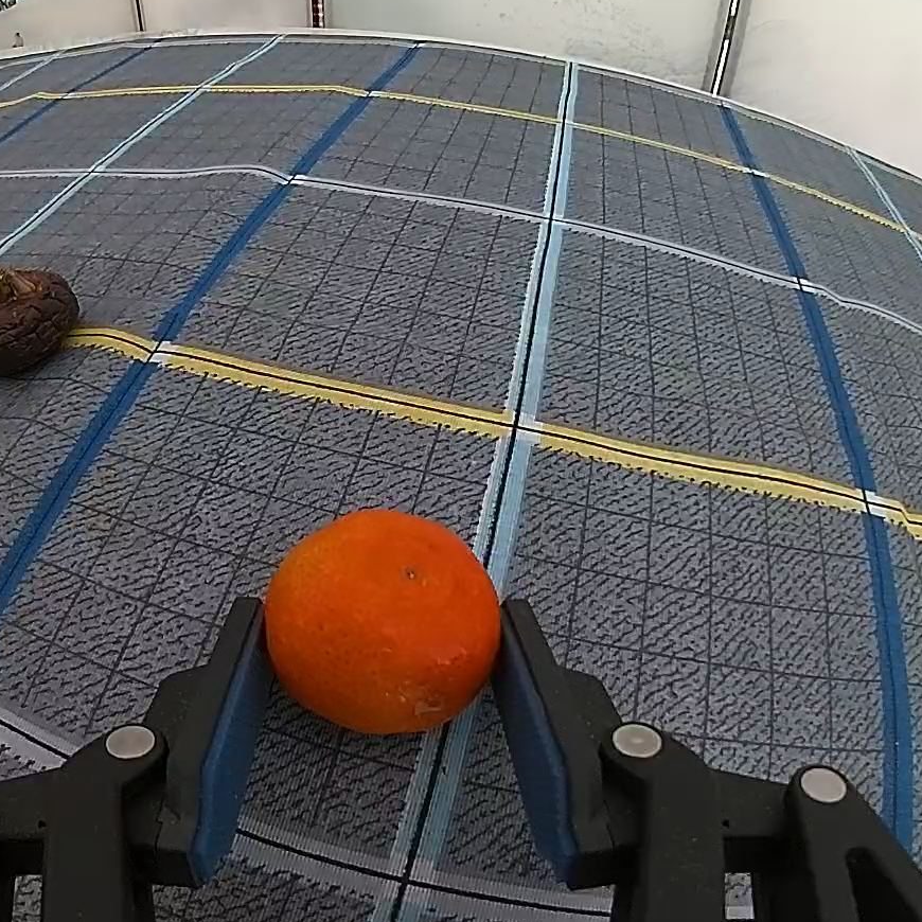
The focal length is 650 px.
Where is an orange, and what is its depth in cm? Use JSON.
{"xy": [378, 609], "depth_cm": 9.9}
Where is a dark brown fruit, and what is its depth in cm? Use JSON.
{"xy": [19, 317], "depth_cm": 16.5}
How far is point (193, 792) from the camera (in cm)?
6.9
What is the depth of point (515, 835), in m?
0.101
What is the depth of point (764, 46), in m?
0.523
